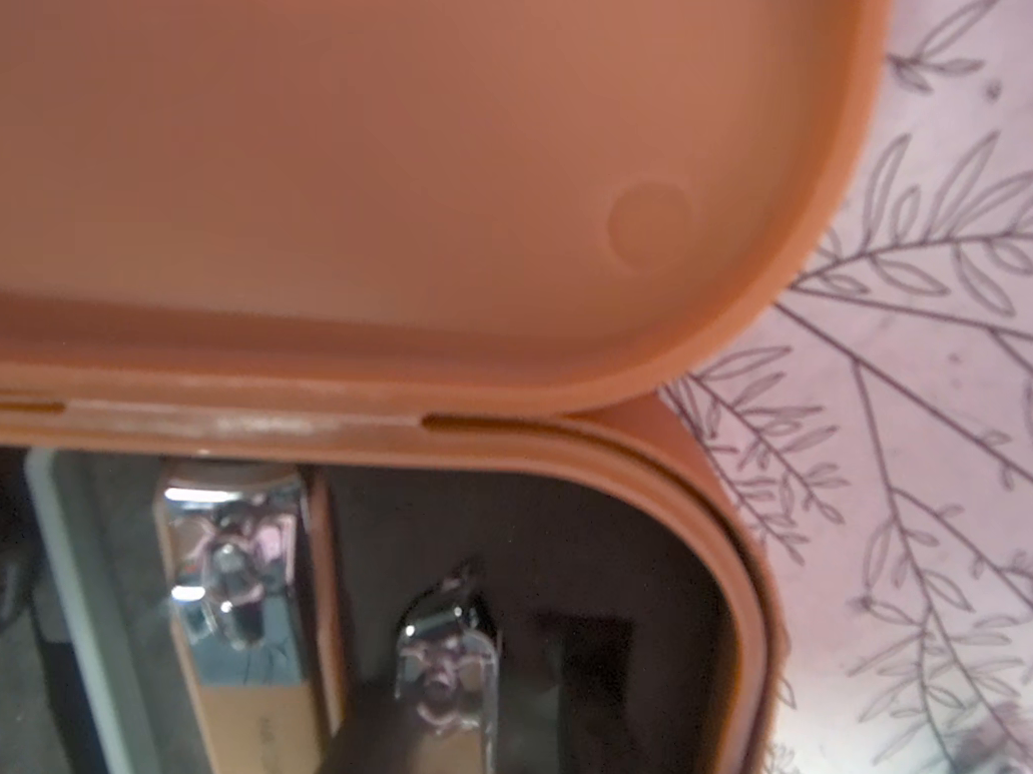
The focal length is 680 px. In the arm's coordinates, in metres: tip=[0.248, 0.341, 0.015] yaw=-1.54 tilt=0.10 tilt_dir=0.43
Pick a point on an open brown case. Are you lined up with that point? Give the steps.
Open brown case: at (743, 626)
Where the gripper would land: (485, 718)
Gap right in the image ≈ 0.027 m
Gap up in the image ≈ 0.028 m
Image right, in the arm's axes = (cos(yaw), sin(yaw)) = (cos(-1.54), sin(-1.54)) = (0.031, -1.000)
Image up, in the arm's axes = (-sin(yaw), cos(yaw)) = (1.000, 0.031)
Move = gap right · image right + gap up · image up = 0.027 · (0.031, -1.000) + 0.028 · (1.000, 0.031) = (0.029, -0.026) m
Target = tip + move = (0.248, 0.341) + (0.029, -0.026) = (0.277, 0.315) m
Distance to move = √(0.029² + (-0.026)²) = 0.039 m
Lined up (within 0.02 m)? 0.039 ≥ 0.02, so no
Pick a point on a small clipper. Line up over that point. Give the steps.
Small clipper: at (445, 679)
Where the gripper would land: (485, 718)
Gap right in the image ≈ -0.006 m
Gap up in the image ≈ 0.013 m
Image right, in the arm's axes = (cos(yaw), sin(yaw)) = (cos(-1.54), sin(-1.54)) = (0.031, -1.000)
Image up, in the arm's axes = (-sin(yaw), cos(yaw)) = (1.000, 0.031)
Move = gap right · image right + gap up · image up = -0.006 · (0.031, -1.000) + 0.013 · (1.000, 0.031) = (0.013, 0.006) m
Target = tip + move = (0.248, 0.341) + (0.013, 0.006) = (0.261, 0.347) m
Distance to move = √(0.013² + 0.006²) = 0.014 m
Already lined up (within 0.02 m)? 0.014 < 0.02, so yes
